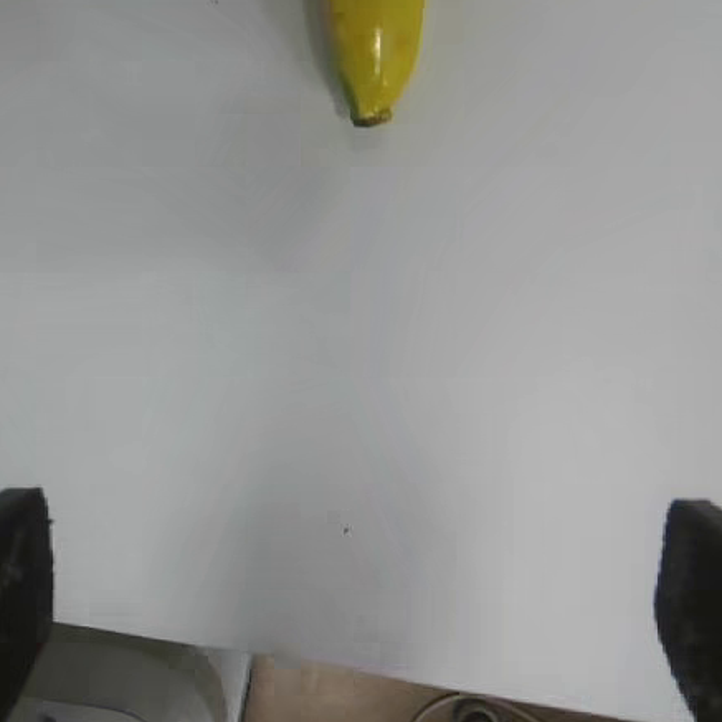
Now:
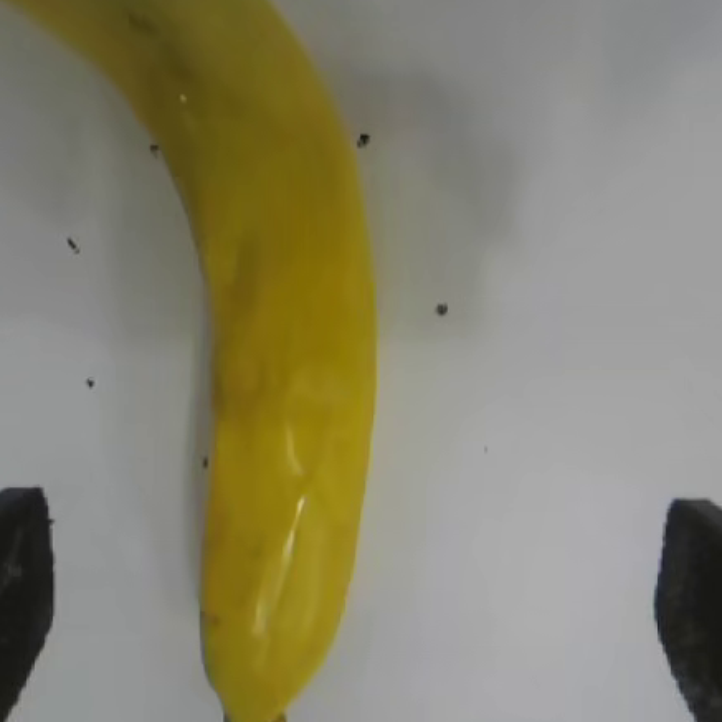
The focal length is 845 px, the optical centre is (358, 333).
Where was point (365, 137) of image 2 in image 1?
out of view
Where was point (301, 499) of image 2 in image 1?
out of view
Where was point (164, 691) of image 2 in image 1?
[307, 142]
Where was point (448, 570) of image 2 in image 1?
[488, 33]
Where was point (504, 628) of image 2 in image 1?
[531, 69]
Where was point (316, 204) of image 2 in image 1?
out of view
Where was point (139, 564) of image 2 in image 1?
[280, 54]
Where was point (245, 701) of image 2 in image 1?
[366, 81]
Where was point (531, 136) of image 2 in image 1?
out of view
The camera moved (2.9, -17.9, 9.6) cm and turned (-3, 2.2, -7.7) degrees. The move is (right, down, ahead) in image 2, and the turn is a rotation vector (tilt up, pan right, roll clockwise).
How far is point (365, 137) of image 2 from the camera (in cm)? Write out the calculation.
In image 1: out of view, so can't triangulate
Depth by eye ~ 20.0 cm
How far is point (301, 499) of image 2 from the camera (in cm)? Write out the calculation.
In image 1: out of view, so can't triangulate
Depth by eye ~ 17.5 cm
